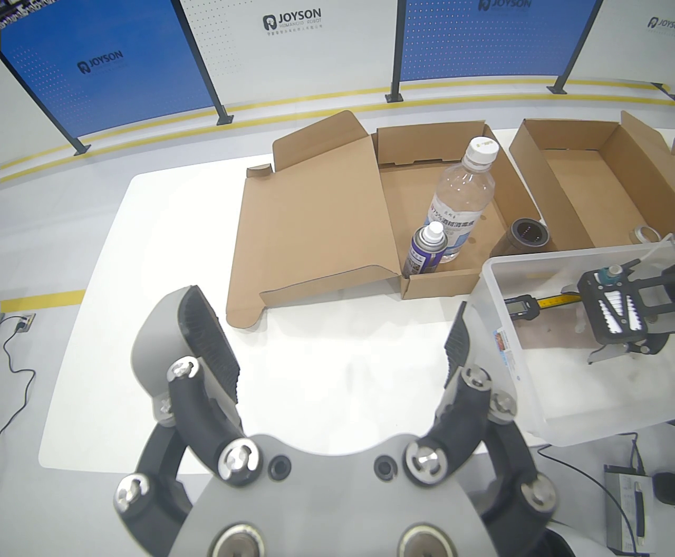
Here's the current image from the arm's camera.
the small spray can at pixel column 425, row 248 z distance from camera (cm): 31.0
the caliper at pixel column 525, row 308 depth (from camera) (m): 0.344
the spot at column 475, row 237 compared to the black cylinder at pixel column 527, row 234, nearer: black cylinder at pixel column 527, row 234
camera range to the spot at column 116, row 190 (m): 1.880
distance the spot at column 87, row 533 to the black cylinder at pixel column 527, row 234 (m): 1.817
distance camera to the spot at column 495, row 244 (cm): 41.1
